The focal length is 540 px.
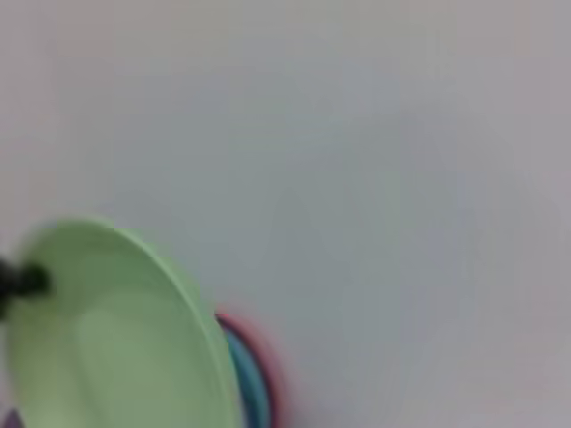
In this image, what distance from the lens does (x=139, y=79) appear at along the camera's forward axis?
658mm

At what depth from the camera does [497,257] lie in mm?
466

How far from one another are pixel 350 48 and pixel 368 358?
30.5 cm

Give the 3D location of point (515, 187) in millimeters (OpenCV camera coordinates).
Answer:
(185, -23, 450)

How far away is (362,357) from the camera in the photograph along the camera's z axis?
55.3cm

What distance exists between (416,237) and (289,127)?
0.559 feet

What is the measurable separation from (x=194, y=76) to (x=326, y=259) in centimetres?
25.6

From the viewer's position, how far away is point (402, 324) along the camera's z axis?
52.2cm

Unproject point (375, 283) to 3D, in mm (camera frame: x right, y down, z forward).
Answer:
(82, 67, 529)

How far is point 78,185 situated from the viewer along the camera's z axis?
750 millimetres

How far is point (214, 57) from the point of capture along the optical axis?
0.592m

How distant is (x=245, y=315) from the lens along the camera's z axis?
2.054 ft

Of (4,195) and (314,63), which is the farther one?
(4,195)

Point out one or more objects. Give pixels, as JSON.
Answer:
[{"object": "plate", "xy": [117, 331]}]

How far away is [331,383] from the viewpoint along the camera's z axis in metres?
0.580

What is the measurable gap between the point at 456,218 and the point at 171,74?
14.24 inches

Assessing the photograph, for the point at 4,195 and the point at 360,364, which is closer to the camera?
the point at 360,364

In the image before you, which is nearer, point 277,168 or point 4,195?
point 277,168
